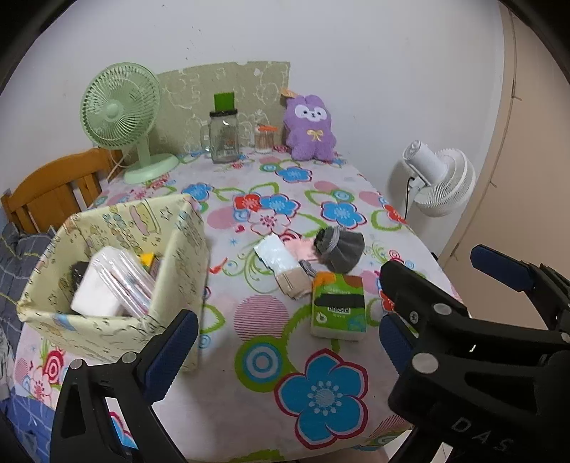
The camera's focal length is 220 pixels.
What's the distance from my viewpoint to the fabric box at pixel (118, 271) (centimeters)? 16.3 cm
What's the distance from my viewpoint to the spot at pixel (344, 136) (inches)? 25.9 in
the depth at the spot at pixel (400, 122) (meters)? 0.635 m
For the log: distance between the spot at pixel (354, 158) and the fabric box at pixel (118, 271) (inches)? 30.4 in
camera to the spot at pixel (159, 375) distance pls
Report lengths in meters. 0.064 m
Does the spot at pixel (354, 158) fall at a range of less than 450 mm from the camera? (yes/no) no
